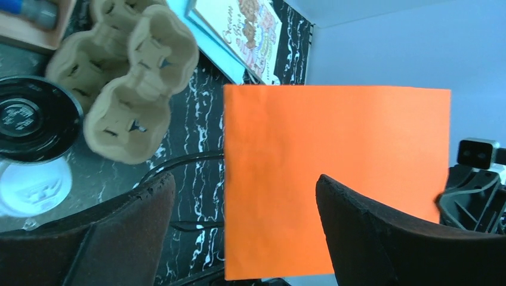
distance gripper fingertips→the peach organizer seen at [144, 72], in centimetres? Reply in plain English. Straight-line range from the fingertips to the peach organizer seen at [144, 72]: 25.7 centimetres.
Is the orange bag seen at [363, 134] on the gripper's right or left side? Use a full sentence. Compared with the jaws, the orange bag seen at [363, 134] is off to the right.
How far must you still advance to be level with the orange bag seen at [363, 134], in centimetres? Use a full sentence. For the fingertips to be even with the orange bag seen at [363, 134], the arm must advance 10.8 centimetres.
